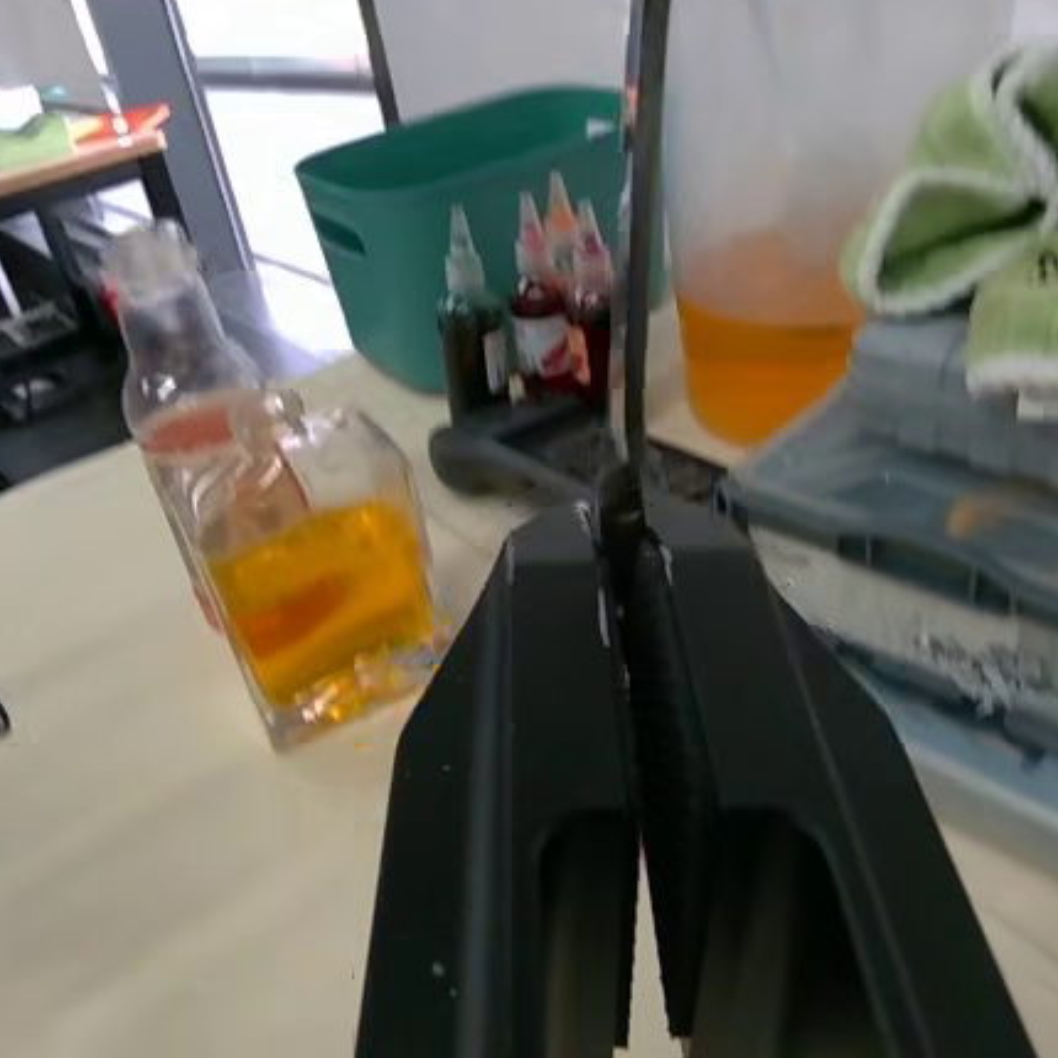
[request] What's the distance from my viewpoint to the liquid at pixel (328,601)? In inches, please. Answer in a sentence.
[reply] That's 15.3 in.
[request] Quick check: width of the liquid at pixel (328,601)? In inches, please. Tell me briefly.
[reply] Looks like 3.1 in.
